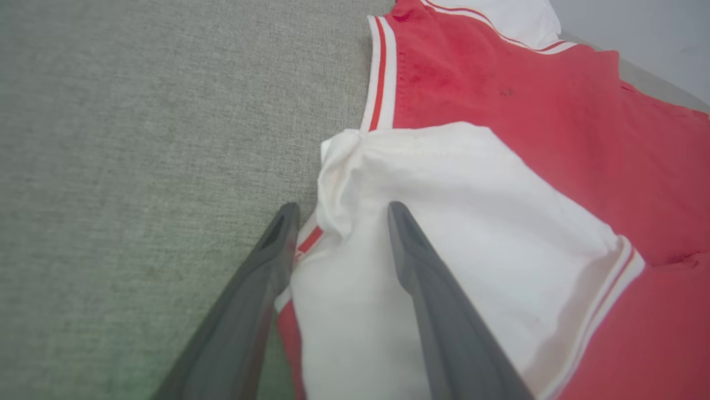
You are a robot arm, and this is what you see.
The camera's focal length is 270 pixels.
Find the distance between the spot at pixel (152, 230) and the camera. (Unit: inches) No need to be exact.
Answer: 4 inches
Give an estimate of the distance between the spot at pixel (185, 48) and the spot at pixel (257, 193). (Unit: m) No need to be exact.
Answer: 0.09 meters
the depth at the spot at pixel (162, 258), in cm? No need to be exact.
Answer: 9 centimeters
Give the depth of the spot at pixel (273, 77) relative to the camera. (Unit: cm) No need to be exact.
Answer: 13 centimeters
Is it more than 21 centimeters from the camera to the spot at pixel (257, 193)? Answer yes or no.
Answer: no
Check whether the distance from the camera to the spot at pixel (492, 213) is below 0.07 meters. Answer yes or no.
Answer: no
